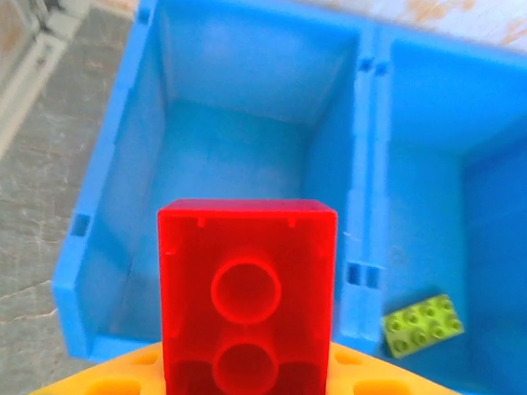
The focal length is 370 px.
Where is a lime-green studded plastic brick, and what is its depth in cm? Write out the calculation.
Pixel: (428, 322)
Edges: (413, 305), (429, 346)
Apparent span = sqrt((429 - 413)^2 + (346 - 305)^2) = 44 px
Actual span: about 3.3 cm
Distance from the camera = focal length * actual span / apparent span = 370 * 3.3 / 44 = 27.8 cm
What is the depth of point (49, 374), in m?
0.26
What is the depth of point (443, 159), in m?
0.34
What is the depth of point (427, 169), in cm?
33.9
